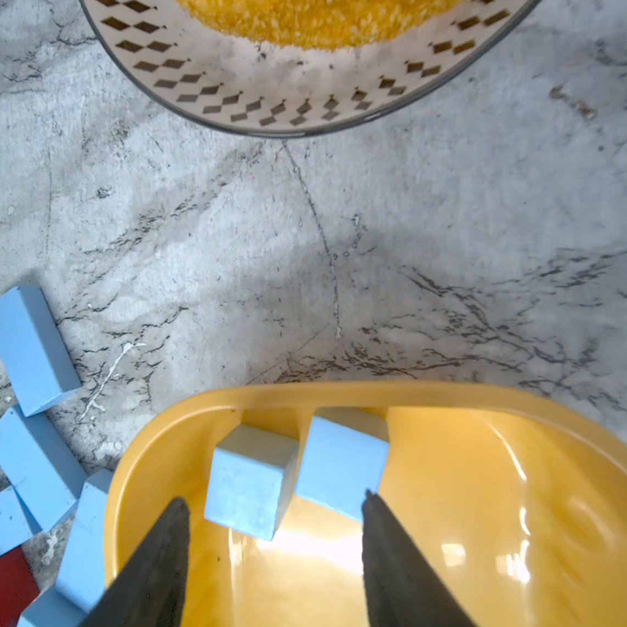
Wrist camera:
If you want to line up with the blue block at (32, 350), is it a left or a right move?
left
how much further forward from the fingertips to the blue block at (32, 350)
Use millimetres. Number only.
103
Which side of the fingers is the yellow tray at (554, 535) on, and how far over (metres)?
right by 0.103
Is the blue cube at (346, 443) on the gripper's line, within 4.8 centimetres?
Yes
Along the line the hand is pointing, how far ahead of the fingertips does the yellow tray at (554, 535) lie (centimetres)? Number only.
2.6
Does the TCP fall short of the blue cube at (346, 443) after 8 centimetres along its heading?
No
